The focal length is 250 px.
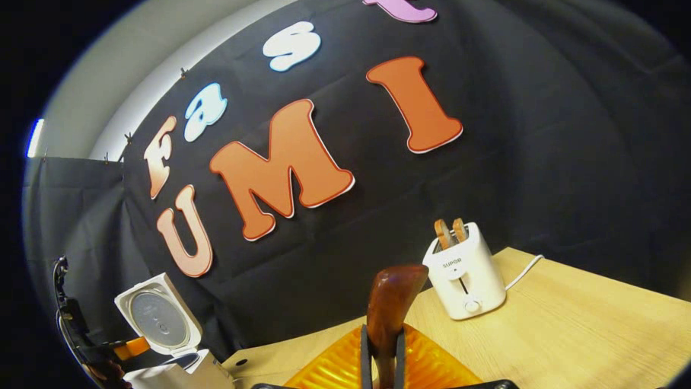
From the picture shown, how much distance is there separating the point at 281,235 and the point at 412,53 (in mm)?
701

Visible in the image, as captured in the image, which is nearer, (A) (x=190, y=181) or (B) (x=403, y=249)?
(B) (x=403, y=249)

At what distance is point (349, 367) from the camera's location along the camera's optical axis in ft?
0.272

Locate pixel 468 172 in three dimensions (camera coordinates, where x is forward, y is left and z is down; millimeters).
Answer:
(564, -312, -71)

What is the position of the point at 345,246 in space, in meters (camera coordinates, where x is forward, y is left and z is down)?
(0.630, 0.003, 0.155)

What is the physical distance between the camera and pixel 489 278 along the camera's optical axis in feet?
1.171

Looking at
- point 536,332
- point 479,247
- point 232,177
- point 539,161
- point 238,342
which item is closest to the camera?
point 536,332

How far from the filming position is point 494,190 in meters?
0.553

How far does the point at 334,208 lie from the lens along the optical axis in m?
0.626

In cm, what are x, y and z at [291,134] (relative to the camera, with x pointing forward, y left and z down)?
(62.8, 14.9, -18.5)

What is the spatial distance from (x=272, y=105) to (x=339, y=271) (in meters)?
0.577

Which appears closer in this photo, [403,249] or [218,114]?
[403,249]

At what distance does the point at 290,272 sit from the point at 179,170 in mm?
595

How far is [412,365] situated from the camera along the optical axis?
0.080m

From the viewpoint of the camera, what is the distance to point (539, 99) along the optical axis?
1.434ft

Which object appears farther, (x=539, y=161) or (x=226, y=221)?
(x=226, y=221)

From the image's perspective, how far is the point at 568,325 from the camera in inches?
7.42

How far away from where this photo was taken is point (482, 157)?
21.79 inches

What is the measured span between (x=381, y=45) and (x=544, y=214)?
2.356 feet

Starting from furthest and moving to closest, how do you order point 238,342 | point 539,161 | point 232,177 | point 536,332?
point 238,342 > point 232,177 > point 539,161 > point 536,332

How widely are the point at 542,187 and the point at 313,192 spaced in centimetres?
60.9

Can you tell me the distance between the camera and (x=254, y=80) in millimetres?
676

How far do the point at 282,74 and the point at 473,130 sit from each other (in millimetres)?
586
